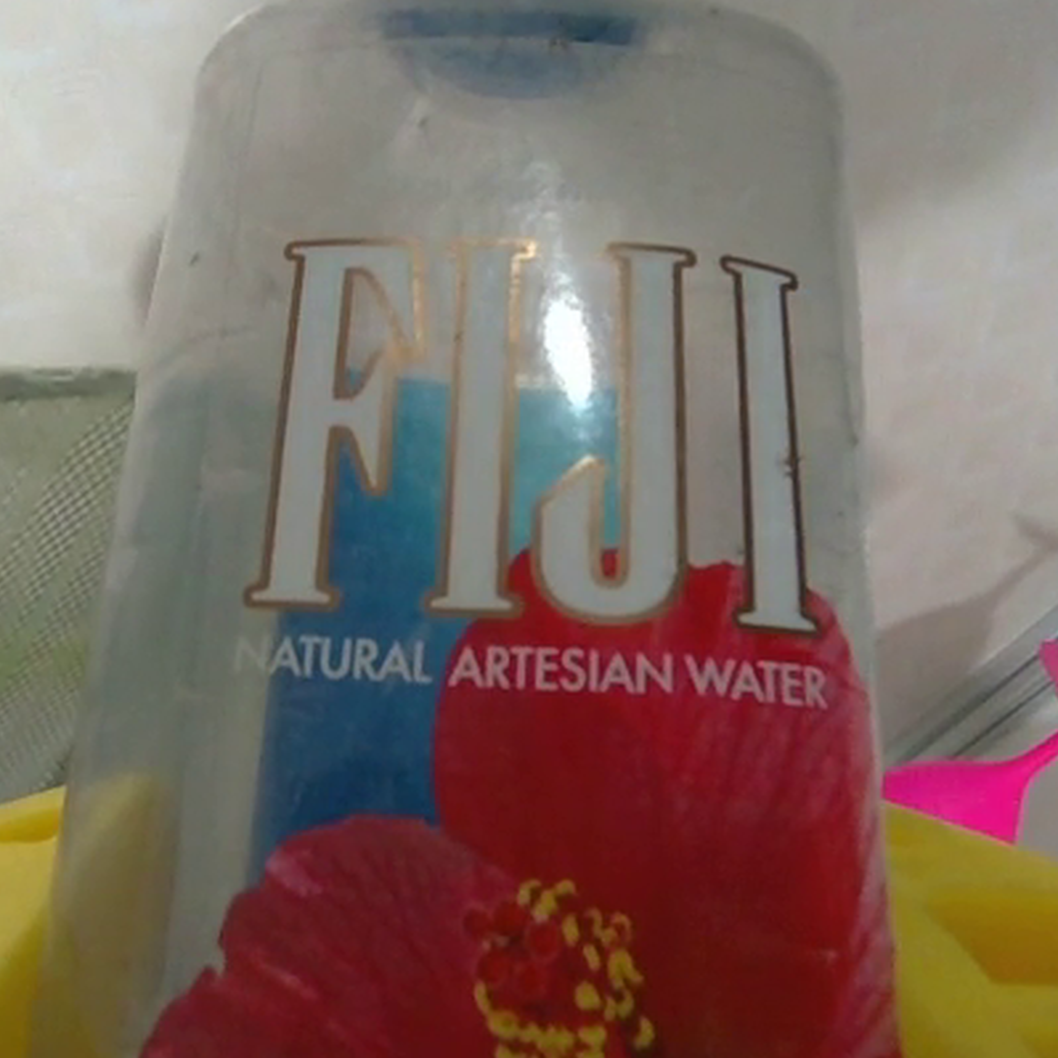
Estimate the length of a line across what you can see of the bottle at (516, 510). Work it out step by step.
Physical span ≈ 5.0 cm
Opposite edges: (120, 510), (860, 510)
Span in the image = 860 - 120 = 740 px
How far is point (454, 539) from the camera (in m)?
0.063
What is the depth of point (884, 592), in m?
0.675
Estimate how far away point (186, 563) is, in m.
0.067
